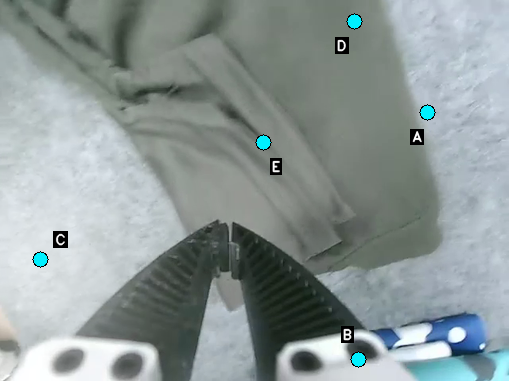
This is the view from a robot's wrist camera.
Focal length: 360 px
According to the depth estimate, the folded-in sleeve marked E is 19.1 cm from the camera.
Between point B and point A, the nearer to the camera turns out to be point B.
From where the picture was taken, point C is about 22.5 cm away.
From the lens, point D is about 16.7 cm away.
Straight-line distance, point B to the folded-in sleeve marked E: 13.1 cm.
